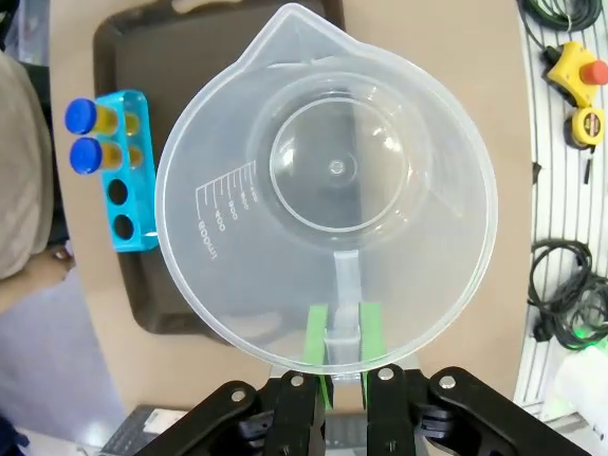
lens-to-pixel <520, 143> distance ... 39.5 cm
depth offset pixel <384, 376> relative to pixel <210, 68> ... -28.8 cm
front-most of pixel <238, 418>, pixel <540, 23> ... pixel <238, 418>
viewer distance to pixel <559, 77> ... 44.9 cm
